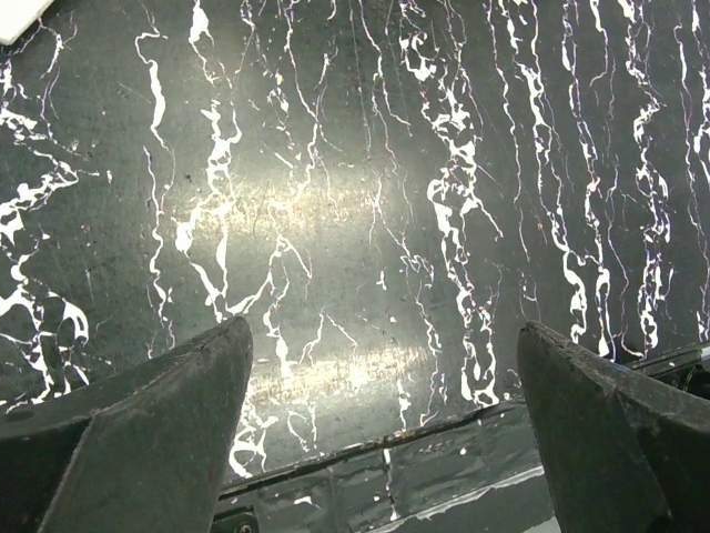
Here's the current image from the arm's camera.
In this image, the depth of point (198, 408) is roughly 11.1 cm.
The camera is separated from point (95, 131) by 34.4 cm.
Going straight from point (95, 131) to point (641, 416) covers 37.0 cm.
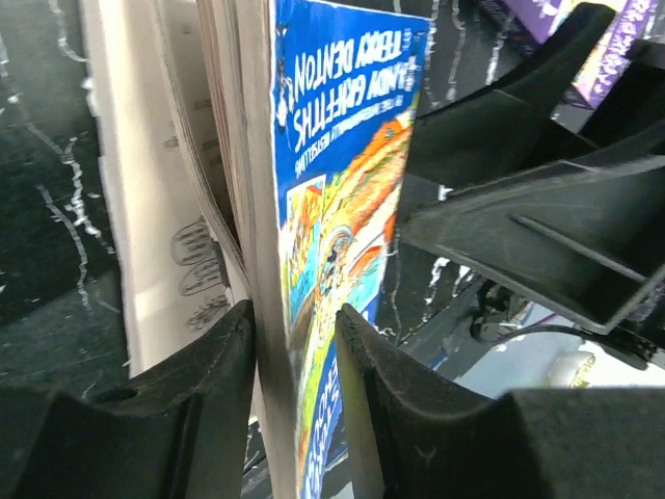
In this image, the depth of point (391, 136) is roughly 18.7 cm.
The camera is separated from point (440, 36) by 23.3 cm.
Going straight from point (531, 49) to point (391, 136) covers 14.9 cm.
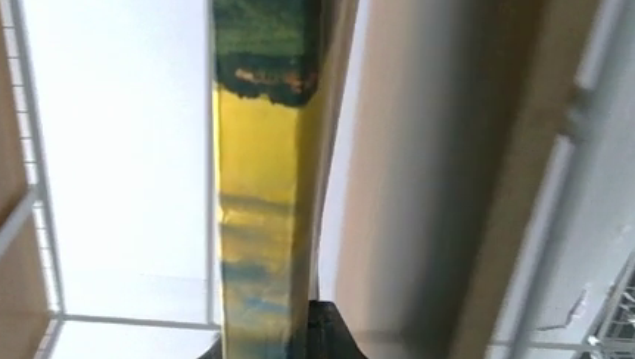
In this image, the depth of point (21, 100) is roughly 29.5 cm.
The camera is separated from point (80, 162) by 32.3 cm.
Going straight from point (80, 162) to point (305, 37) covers 29.4 cm.
